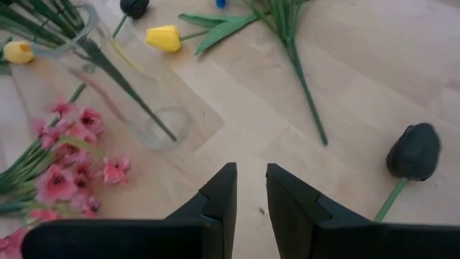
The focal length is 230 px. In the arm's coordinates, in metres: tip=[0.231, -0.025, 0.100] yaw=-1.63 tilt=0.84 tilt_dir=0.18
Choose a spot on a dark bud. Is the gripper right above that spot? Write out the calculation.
Dark bud: at (413, 152)
Where the gripper would land: (275, 205)
Error right in the picture: about 0.110 m
Error up in the picture: about 0.032 m
Picture right, in the arm's axes = (cos(yaw), sin(yaw)) = (cos(-1.63), sin(-1.63)) = (-0.059, -0.998)
Picture up, in the arm's axes = (-sin(yaw), cos(yaw)) = (0.998, -0.059)
Move = error right * picture right + error up * picture up = 0.110 * (-0.059, -0.998) + 0.032 * (0.998, -0.059) = (0.025, -0.112) m
New position = tip + move = (0.231, -0.025) + (0.025, -0.112) = (0.256, -0.137) m
Distance to move = sqrt(0.025^2 + (-0.112)^2) = 0.115 m
Lined up (within 0.02 m)? 0.115 >= 0.02, so no
